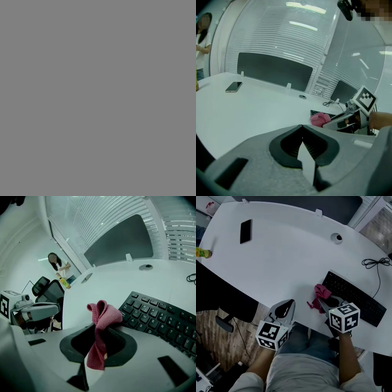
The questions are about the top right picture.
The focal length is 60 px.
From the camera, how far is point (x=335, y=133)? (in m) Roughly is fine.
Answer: Roughly 0.06 metres.
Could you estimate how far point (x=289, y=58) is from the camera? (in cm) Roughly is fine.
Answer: About 47 centimetres.
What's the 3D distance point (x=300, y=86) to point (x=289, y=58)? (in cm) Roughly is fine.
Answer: That's roughly 29 centimetres.
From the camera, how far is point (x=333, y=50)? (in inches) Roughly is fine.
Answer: The depth is 15 inches.
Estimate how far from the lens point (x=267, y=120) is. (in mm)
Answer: It's about 209 millimetres away.
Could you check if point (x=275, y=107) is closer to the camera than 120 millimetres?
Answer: No.
